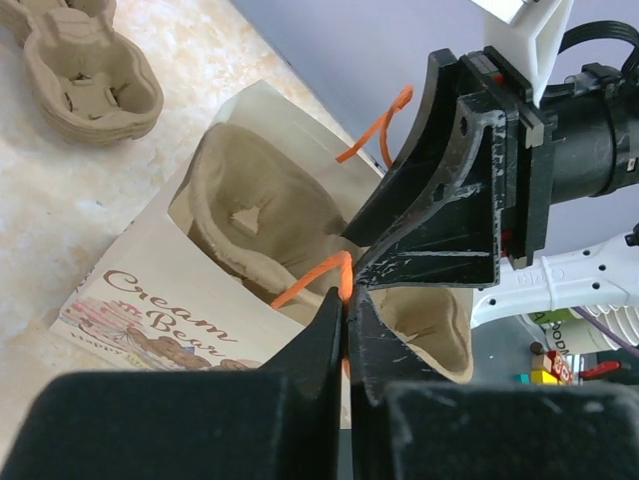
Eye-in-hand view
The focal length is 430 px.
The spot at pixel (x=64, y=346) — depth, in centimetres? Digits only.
39.0
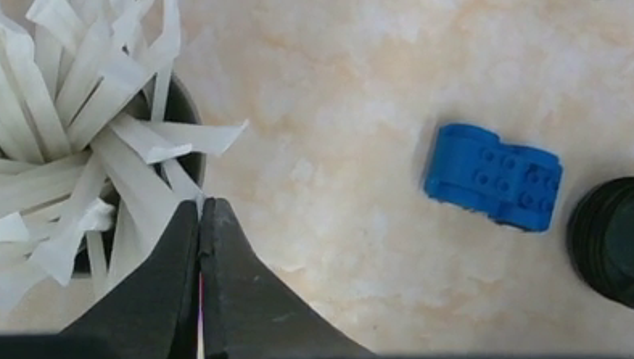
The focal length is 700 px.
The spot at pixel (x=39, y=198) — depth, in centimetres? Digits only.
23.8
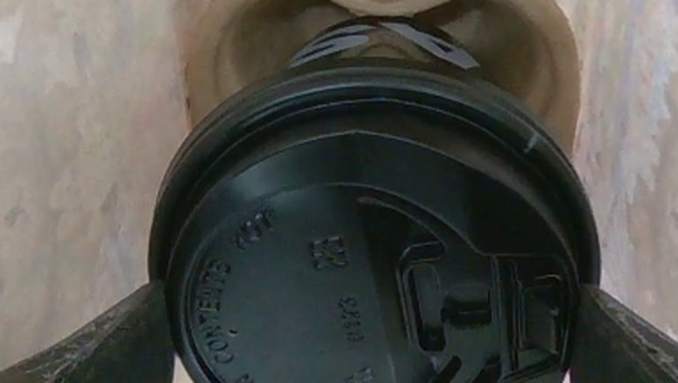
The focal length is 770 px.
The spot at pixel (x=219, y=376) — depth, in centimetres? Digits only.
14.4
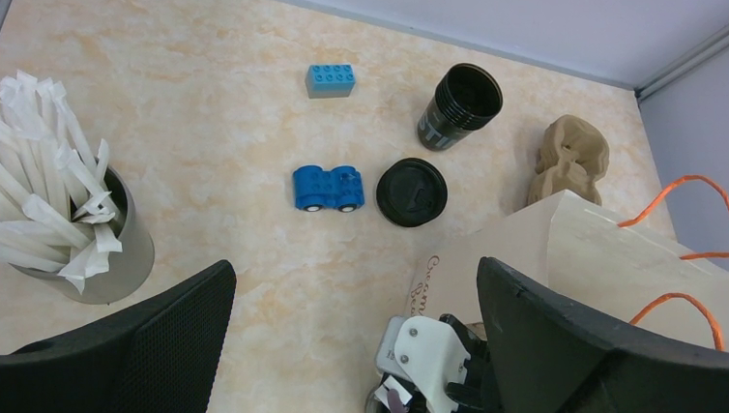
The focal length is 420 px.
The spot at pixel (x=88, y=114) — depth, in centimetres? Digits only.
51.4
